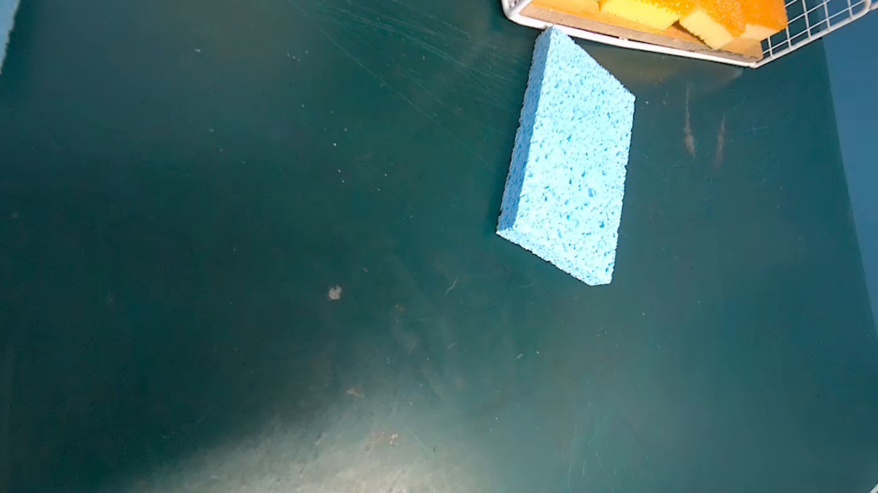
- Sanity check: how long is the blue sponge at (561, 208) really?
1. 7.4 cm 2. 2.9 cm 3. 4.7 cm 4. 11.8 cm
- 4
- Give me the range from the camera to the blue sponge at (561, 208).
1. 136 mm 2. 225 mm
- 2
